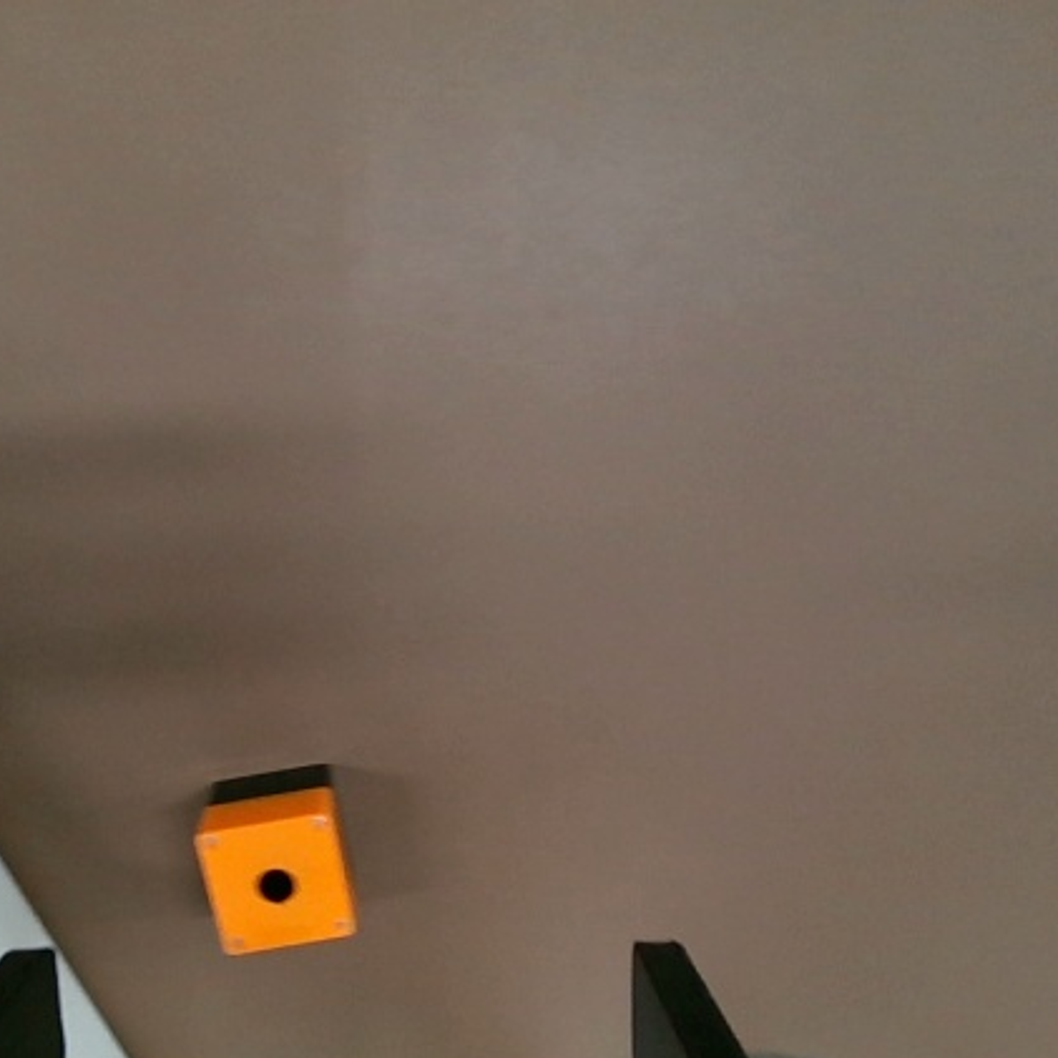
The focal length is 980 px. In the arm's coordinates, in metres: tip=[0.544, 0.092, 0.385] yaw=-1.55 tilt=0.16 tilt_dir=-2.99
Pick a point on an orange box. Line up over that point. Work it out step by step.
Orange box: pixel (267, 840)
Going straight down, the gripper lands at: (368, 524)
Gap right in the picture ≈ -0.057 m
Gap up in the picture ≈ -0.160 m
Picture right, in the arm's axes = (cos(yaw), sin(yaw)) = (cos(-1.55), sin(-1.55)) = (0.021, -1.000)
Picture up, in the arm's axes = (-sin(yaw), cos(yaw)) = (1.000, 0.021)
Move = gap right × picture right + gap up × picture up = -0.057 × (0.021, -1.000) + (-0.160) × (1.000, 0.021) = (-0.161, 0.054) m
Target = tip + move = (0.544, 0.092) + (-0.161, 0.054) = (0.383, 0.146) m
Distance to move = √((-0.161)² + 0.054²) = 0.170 m
Already lined up (within 0.02 m)? 0.170 ≥ 0.02, so no
